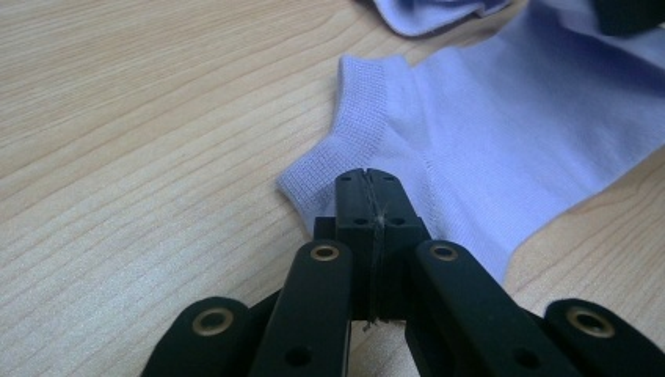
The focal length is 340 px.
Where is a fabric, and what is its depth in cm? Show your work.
Position in the image: (508, 126)
Edges: (339, 86), (633, 166)
Size in the image = sqrt((633 - 339)**2 + (166 - 86)**2) = 305 px
True size ~ 11.7 cm
Depth = focal length * true size / size in the image = 340 * 11.7 / 305 = 13.0 cm
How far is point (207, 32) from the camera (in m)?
0.148
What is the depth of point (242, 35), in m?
0.149
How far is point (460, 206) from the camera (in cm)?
10.4
